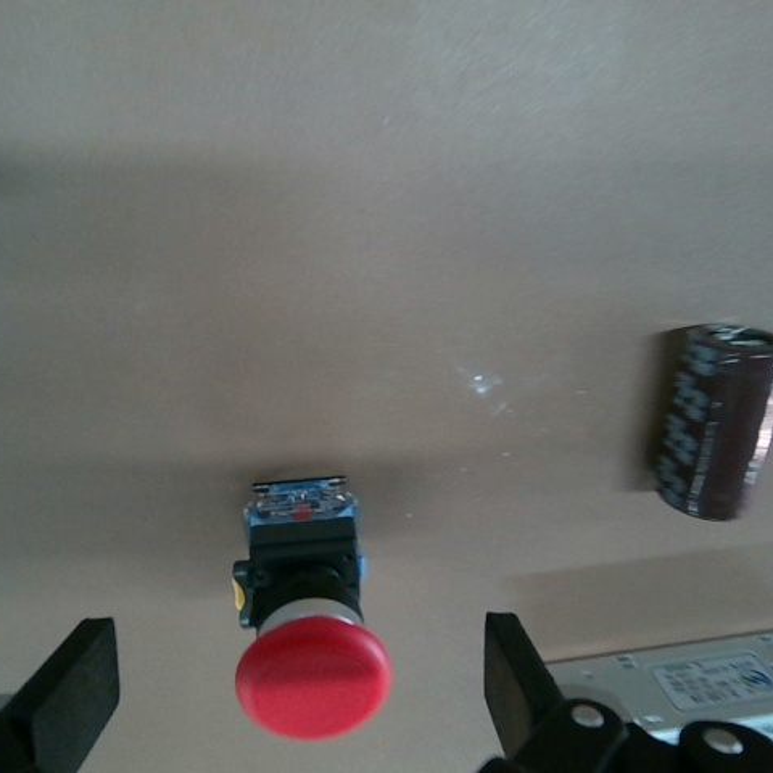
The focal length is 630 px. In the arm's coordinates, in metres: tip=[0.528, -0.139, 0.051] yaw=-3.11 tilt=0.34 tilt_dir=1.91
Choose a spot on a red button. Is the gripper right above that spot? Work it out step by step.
Red button: at (311, 677)
Going straight down, the gripper lands at: (304, 629)
Gap right in the image ≈ 0.002 m
Gap up in the image ≈ -0.003 m
Image right, in the arm's axes = (cos(yaw), sin(yaw)) = (cos(-3.11), sin(-3.11)) = (-1.000, -0.032)
Image up, in the arm's axes = (-sin(yaw), cos(yaw)) = (0.032, -1.000)
Move = gap right × image right + gap up × image up = 0.002 × (-1.000, -0.032) + (-0.003) × (0.032, -1.000) = (-0.002, 0.003) m
Target = tip + move = (0.528, -0.139) + (-0.002, 0.003) = (0.526, -0.136) m
Distance to move = √((-0.002)² + 0.003²) = 0.004 m
Lined up (within 0.02 m)? 0.004 < 0.02, so yes
